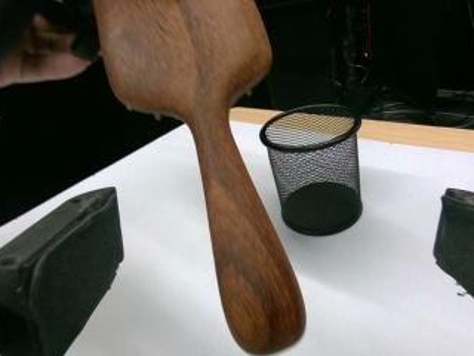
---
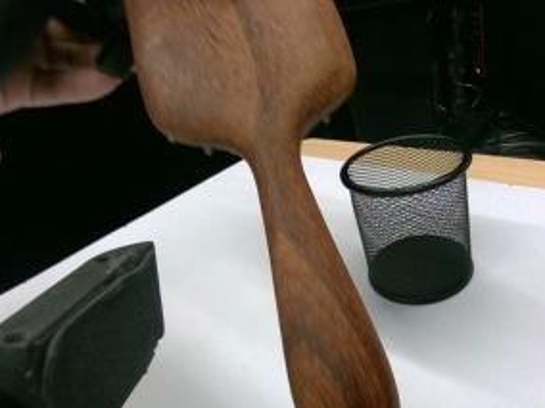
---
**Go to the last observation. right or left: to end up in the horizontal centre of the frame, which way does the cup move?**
Left

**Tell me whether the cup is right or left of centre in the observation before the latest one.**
Right

